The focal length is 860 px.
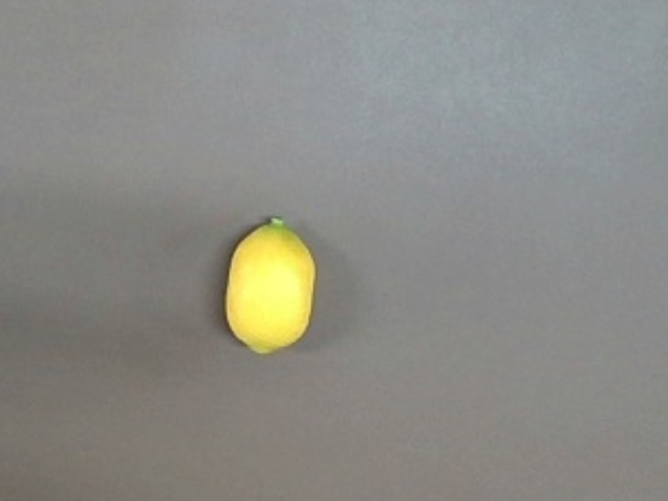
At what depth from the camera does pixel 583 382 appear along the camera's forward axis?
644 mm

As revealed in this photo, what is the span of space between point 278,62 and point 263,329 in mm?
187

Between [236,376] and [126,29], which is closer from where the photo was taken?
[126,29]

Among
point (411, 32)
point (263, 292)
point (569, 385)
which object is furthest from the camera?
point (569, 385)

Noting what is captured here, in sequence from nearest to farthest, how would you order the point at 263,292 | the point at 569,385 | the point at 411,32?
the point at 263,292, the point at 411,32, the point at 569,385

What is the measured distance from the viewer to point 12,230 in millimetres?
610

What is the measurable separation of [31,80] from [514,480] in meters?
0.463

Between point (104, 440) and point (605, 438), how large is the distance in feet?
1.246

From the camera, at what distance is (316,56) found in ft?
1.967

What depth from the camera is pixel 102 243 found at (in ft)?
2.015

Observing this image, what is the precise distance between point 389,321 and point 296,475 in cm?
13.9

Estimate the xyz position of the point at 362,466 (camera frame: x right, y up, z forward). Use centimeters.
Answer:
(2.1, -16.5, 64.8)

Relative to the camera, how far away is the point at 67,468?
0.639 m

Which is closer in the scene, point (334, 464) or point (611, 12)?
point (611, 12)

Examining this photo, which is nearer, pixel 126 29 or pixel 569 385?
pixel 126 29

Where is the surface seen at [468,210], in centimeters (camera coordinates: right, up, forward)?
(9.6, 2.8, 62.1)

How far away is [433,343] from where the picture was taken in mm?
635

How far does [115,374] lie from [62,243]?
0.104 metres

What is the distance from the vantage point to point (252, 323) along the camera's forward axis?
56.7cm

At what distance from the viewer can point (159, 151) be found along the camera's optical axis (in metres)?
0.606

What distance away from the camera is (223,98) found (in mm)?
602

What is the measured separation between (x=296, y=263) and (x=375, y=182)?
91 mm

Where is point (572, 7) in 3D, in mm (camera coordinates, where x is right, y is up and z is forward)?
(163, 167, 602)
